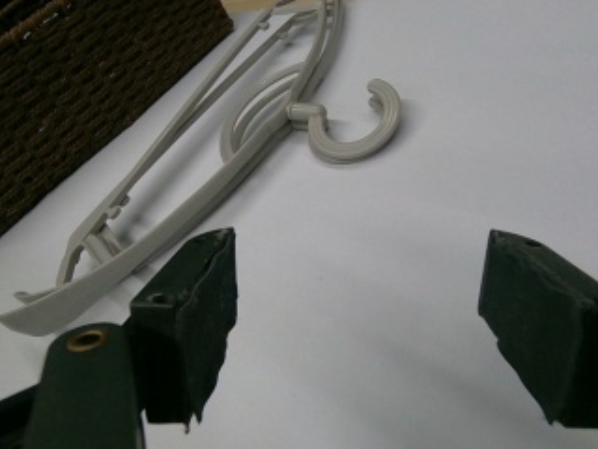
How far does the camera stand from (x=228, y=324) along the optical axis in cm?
9.4

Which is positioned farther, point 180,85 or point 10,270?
point 180,85

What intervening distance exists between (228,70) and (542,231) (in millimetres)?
355

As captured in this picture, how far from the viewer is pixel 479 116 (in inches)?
9.60

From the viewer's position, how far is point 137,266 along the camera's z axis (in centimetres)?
27.1

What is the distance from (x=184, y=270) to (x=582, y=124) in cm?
22.5

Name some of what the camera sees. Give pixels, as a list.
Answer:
- flat hanger [206, 188]

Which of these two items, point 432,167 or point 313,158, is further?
point 313,158

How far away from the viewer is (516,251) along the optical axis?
85 millimetres

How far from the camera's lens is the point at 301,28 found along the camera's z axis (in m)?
0.425

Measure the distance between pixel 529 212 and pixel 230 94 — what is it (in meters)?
0.300

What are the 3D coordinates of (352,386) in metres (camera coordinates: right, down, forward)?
(0.023, 0.071, 0.176)

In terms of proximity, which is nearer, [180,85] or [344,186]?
[344,186]

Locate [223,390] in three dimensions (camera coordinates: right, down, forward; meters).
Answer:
(-0.037, 0.082, 0.202)

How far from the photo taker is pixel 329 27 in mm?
384

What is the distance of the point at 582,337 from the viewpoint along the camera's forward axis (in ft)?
0.212

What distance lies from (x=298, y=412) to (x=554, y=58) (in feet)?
0.846

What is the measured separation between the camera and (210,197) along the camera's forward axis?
28.1cm
